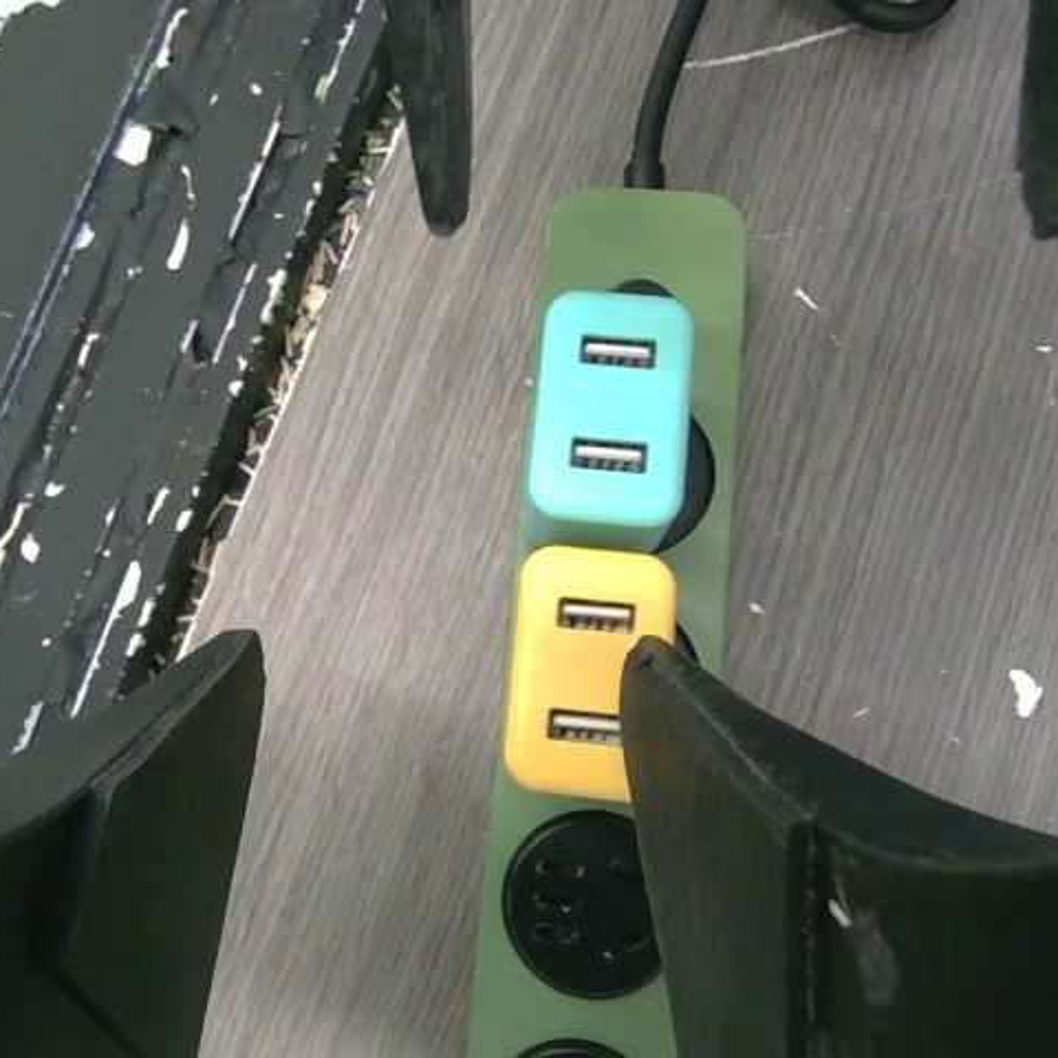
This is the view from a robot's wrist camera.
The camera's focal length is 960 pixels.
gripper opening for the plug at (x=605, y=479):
26 mm
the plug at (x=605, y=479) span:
43 mm
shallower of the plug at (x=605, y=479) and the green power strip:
the plug
